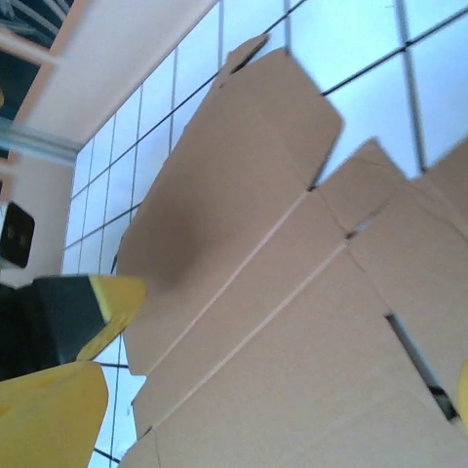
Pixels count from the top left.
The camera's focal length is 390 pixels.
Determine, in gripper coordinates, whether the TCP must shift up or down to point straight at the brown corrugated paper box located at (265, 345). down
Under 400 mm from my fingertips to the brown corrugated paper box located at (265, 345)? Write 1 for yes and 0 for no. 1
